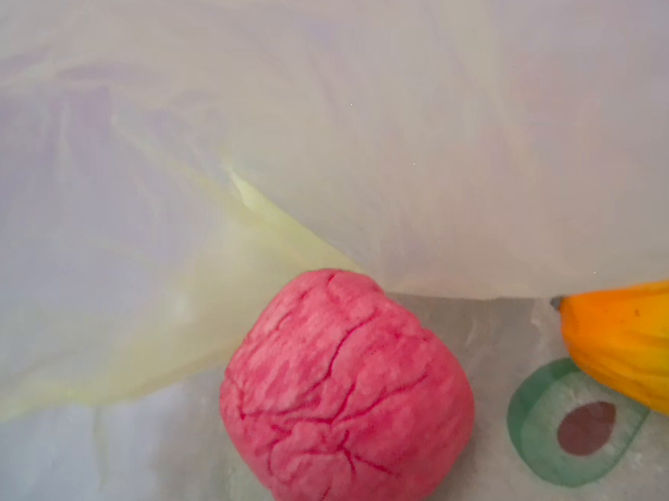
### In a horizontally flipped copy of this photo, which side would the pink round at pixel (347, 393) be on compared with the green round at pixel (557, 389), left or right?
Right

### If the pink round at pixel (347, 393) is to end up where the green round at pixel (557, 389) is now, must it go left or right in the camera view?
Right

